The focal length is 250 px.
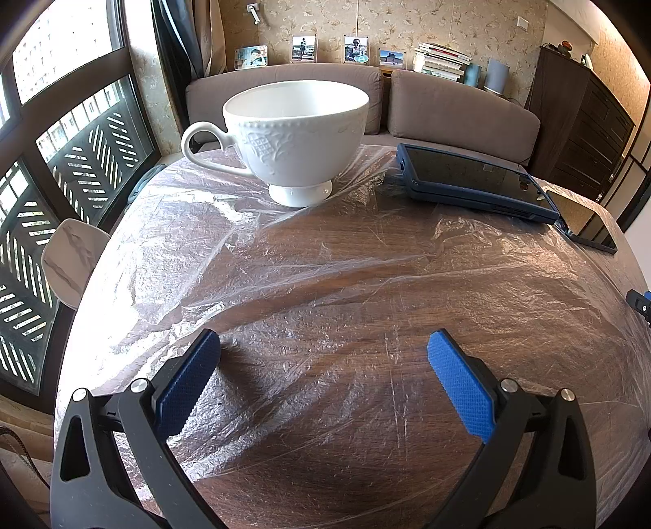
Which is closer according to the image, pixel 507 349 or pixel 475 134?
pixel 507 349

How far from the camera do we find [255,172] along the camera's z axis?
129 mm

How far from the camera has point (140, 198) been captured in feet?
0.564

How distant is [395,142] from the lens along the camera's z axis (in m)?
1.016

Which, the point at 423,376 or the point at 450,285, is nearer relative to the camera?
the point at 423,376

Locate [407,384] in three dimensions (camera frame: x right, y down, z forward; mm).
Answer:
(37, 52, 96)

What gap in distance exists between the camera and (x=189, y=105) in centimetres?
87.3

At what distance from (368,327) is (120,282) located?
156 millimetres

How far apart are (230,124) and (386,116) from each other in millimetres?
1181

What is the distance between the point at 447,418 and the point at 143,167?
4.492 feet

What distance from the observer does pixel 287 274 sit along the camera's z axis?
12.8 cm

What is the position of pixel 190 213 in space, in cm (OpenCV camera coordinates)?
(-9.4, -3.7, 15.6)

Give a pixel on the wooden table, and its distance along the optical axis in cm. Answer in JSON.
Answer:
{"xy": [334, 479], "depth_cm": 7.3}

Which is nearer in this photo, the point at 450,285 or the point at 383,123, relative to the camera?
the point at 450,285

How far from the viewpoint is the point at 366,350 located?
0.348 ft

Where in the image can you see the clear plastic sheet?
[325, 285]

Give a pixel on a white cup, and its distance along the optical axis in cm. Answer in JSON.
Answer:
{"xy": [291, 138], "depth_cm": 10.1}

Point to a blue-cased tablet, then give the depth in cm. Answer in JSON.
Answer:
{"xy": [476, 181], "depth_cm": 16.0}

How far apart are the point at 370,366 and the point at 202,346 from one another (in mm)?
72

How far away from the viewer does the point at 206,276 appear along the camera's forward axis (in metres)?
0.127

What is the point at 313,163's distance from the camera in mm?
119
